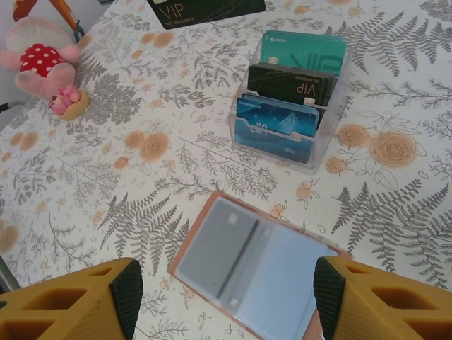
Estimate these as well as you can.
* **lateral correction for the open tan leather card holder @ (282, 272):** right
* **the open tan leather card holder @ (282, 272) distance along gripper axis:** 11.9 centimeters
